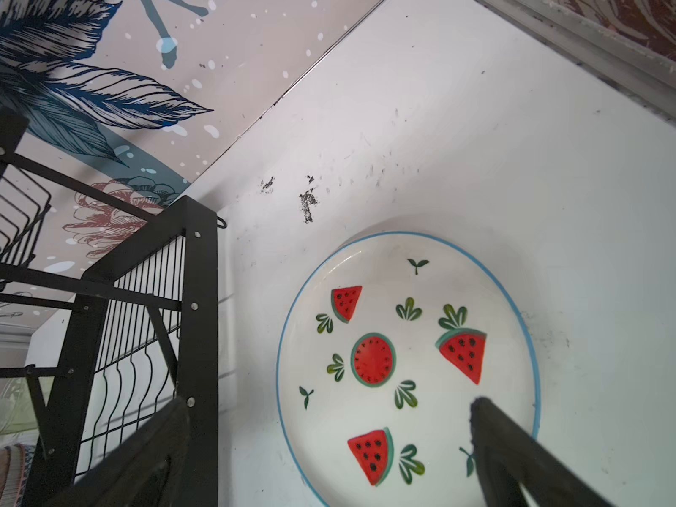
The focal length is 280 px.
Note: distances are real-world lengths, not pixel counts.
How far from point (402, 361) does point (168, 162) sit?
0.542 meters

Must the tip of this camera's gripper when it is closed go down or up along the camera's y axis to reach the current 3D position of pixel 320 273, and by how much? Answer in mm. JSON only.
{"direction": "up", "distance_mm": 30}

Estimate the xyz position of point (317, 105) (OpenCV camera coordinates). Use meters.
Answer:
(-0.032, -0.205, 0.419)

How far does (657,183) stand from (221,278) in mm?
445

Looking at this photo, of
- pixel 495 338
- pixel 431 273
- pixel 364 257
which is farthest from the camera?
pixel 364 257

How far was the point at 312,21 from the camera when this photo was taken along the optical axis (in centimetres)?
44.2

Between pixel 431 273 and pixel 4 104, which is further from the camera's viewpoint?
pixel 4 104

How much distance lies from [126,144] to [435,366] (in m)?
0.581

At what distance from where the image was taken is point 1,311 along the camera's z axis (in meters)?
0.659

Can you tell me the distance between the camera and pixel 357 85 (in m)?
0.390

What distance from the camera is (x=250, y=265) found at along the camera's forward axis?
14.99 inches

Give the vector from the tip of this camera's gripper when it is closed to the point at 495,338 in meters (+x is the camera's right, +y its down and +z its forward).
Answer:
(0.113, 0.006, 0.108)

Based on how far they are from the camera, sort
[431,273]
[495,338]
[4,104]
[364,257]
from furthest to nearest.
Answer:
[4,104] > [364,257] > [431,273] > [495,338]

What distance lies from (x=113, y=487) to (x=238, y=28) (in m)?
0.521

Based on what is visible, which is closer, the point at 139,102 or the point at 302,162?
the point at 302,162

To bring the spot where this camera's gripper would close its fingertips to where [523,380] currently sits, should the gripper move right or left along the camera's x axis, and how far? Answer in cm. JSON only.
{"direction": "right", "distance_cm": 12.0}

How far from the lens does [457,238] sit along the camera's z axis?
0.259 m

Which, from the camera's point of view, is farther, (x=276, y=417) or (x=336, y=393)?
(x=276, y=417)

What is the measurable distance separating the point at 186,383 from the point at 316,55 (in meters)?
0.493

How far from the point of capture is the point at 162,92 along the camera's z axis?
17.64 inches

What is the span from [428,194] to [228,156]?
372mm

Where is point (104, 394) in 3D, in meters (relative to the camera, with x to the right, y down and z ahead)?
(-0.350, 0.198, 0.417)

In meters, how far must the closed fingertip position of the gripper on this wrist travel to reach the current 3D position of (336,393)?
0.170

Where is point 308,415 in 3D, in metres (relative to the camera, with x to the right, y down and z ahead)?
(-0.027, 0.136, 0.255)

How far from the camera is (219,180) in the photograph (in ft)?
1.604

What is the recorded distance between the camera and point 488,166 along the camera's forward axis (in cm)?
26.5

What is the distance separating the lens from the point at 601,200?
0.216 metres
